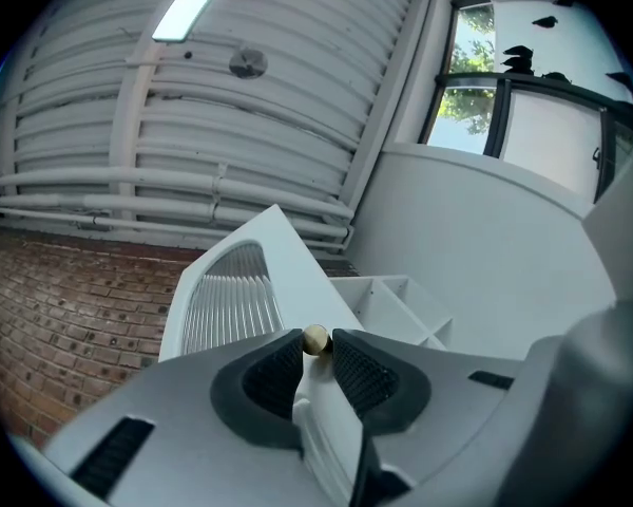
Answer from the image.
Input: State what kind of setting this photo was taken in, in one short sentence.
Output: It was taken indoors, in a room with a brick wall and exposed white pipes.
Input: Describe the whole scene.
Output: A gripper with dark textured finger pads is in the foreground, with a small brass-coloured round knob between its tips. Behind it is a white piece of furniture with a ribbed, arched panel, along with some open white compartments. A brick wall, a white ceiling with pipes and a light, and a dark-framed window with bird-like black shapes surround it.
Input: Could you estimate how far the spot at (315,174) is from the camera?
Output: 133.6 cm
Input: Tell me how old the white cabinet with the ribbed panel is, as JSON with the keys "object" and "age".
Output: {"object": "white cabinet with ribbed panel", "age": "can't tell from the photo"}
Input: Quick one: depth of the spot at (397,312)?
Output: 55.2 cm
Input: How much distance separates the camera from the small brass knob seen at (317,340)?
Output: 10.6 cm
